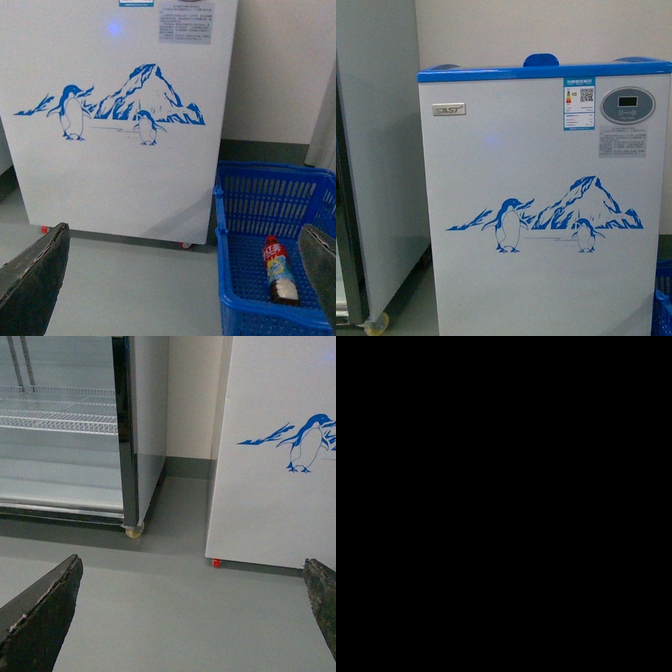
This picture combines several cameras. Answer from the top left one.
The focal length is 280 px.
Aligning the TCP with the blue plastic basket located at (243, 310) requires a shift to the right.
The TCP, moving up or down in the tool frame to center on the blue plastic basket located at (243, 310), needs to go 0.358 meters down.
The depth of the blue plastic basket located at (243, 310) is 0.456 meters.
